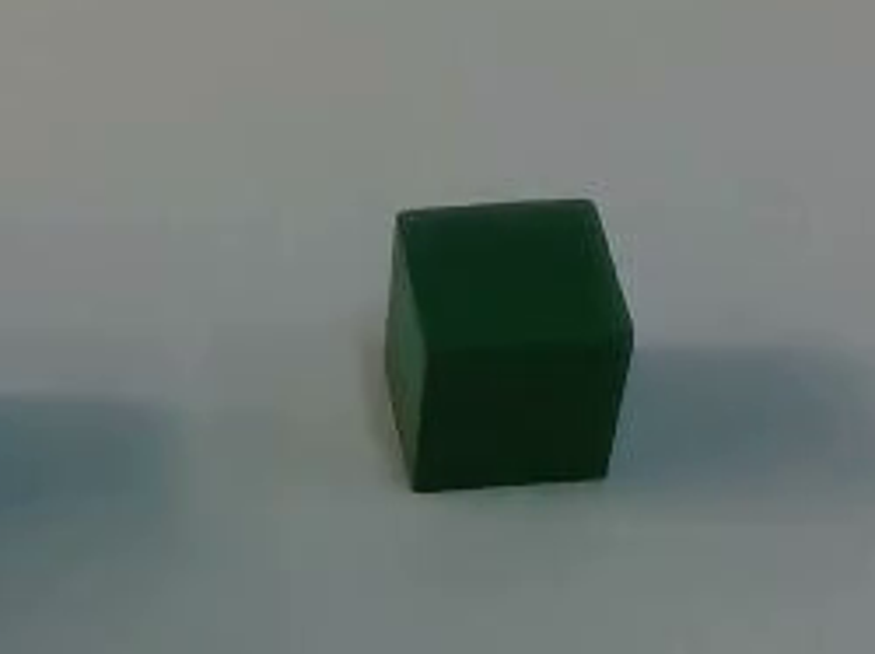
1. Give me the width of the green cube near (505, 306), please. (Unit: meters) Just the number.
0.062
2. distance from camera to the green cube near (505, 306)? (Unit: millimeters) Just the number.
496
